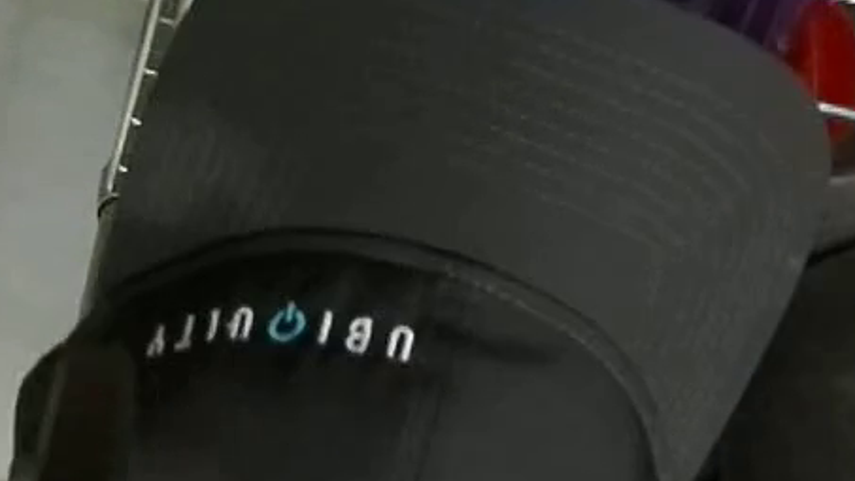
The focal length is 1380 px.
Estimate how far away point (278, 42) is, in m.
0.32
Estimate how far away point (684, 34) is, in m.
0.30
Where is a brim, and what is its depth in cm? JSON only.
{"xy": [429, 95], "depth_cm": 31.0}
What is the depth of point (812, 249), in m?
0.34
